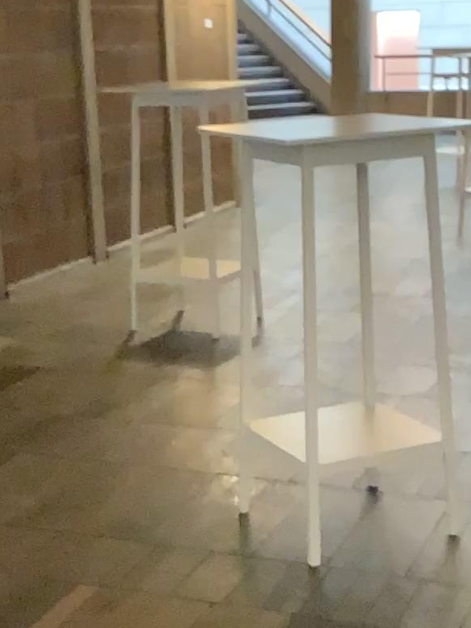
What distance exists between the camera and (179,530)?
150 inches

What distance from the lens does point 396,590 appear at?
336 cm

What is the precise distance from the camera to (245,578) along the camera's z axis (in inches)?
137

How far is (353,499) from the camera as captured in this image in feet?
12.9
